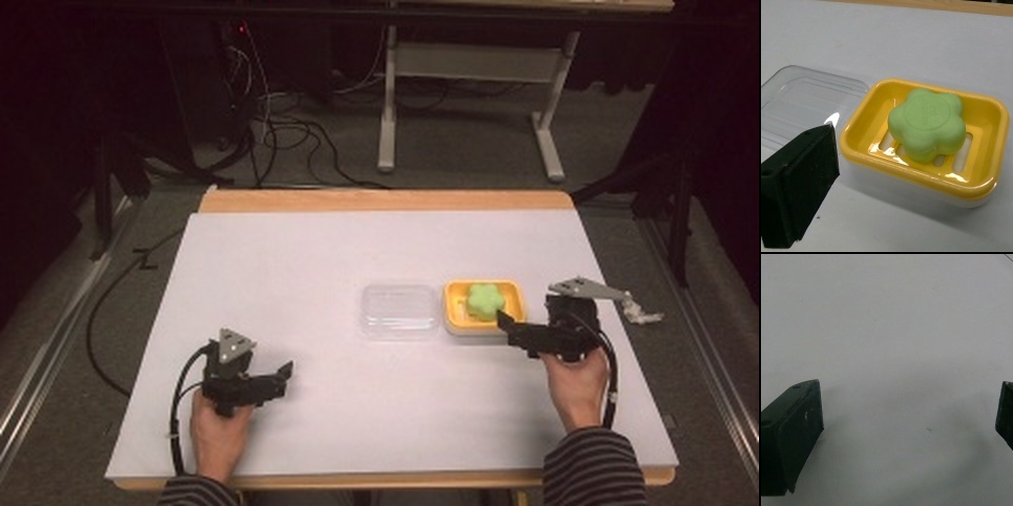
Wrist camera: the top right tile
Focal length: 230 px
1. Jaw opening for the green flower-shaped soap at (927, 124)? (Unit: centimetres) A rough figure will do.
6 cm.
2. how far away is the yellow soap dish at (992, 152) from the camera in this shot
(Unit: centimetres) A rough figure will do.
17 cm.
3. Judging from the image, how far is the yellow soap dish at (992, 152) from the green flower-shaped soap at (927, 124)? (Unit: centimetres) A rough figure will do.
5 cm.
